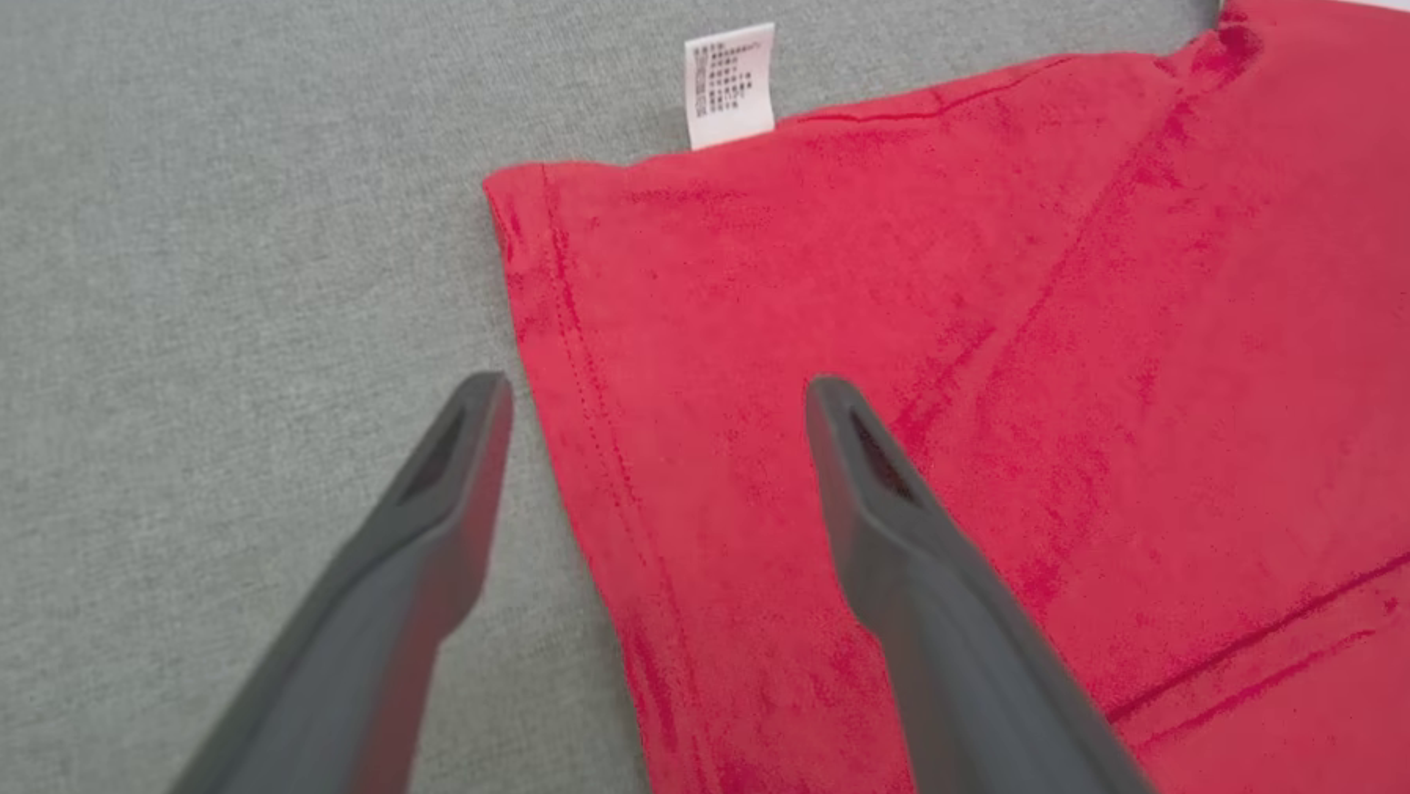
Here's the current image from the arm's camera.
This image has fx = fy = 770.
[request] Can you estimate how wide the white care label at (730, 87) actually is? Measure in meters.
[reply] roughly 0.026 m
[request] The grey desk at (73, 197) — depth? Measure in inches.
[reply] Its depth is about 8.8 in.
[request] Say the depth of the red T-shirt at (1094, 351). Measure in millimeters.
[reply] Roughly 209 mm from the viewpoint.
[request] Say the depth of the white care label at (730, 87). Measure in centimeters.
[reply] The camera is 22.8 cm from the white care label at (730, 87).
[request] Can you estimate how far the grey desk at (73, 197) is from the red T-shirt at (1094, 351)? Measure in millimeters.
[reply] Roughly 298 mm in a straight line.
